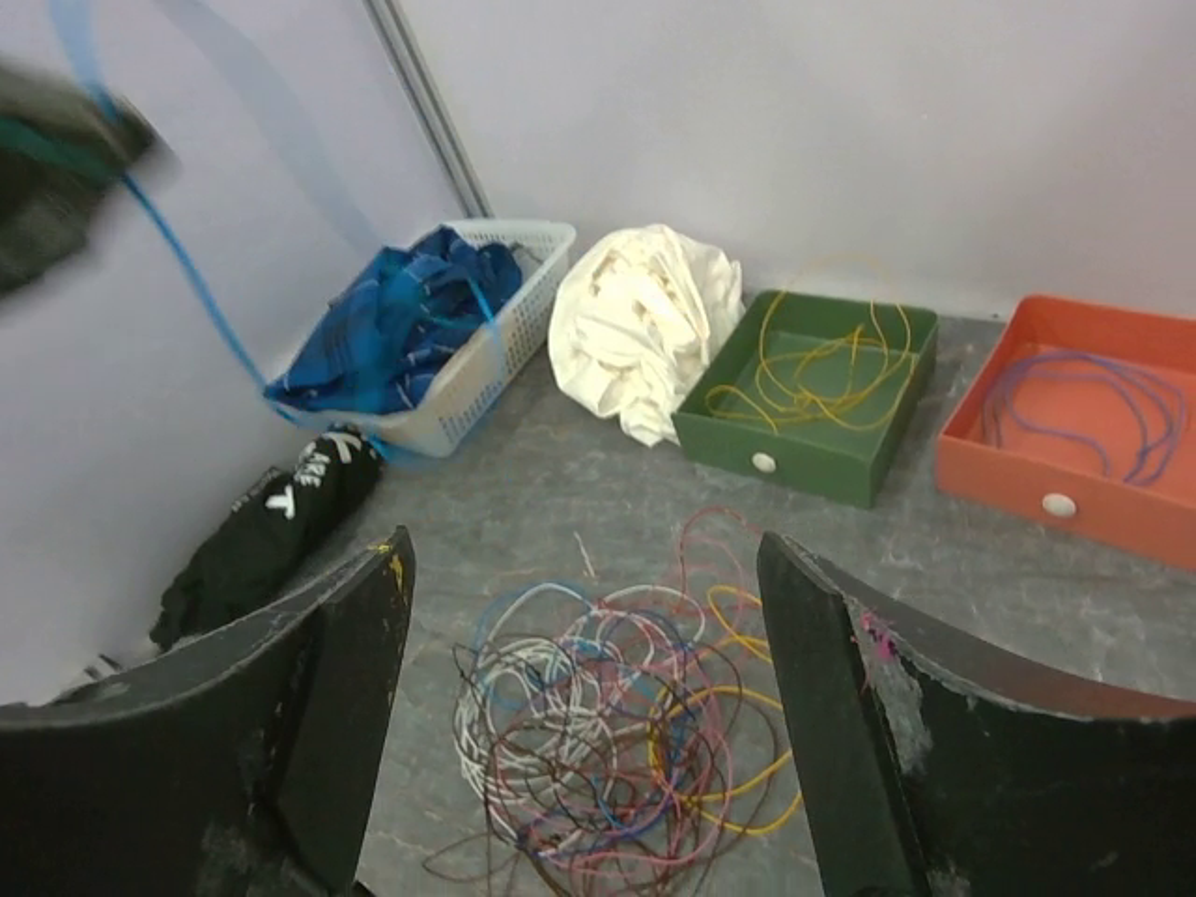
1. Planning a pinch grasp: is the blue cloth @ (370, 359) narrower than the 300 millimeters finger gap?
Yes
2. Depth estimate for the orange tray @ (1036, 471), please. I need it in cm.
~53.0 centimeters
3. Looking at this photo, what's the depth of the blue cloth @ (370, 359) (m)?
~0.706 meters
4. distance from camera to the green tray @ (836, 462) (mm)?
~596 millimeters
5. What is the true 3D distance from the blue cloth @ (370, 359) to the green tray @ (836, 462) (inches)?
~17.3 inches
